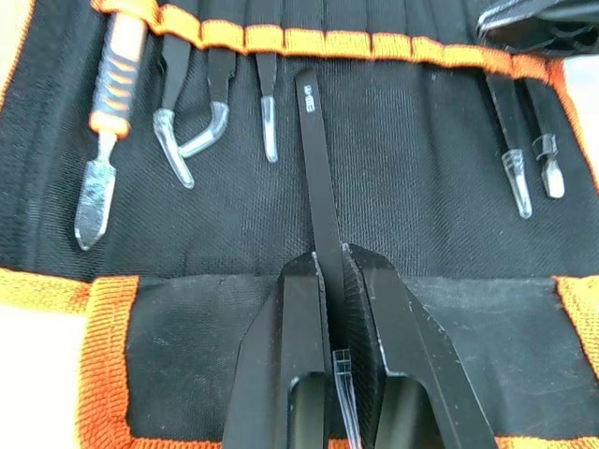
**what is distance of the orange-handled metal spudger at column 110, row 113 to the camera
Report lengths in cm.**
About 11.2 cm

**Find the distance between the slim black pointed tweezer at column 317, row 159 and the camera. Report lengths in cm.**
About 12.2 cm

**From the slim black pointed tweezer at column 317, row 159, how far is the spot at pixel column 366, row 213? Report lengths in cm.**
About 2.4 cm

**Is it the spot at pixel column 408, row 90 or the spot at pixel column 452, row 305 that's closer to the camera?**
The spot at pixel column 452, row 305

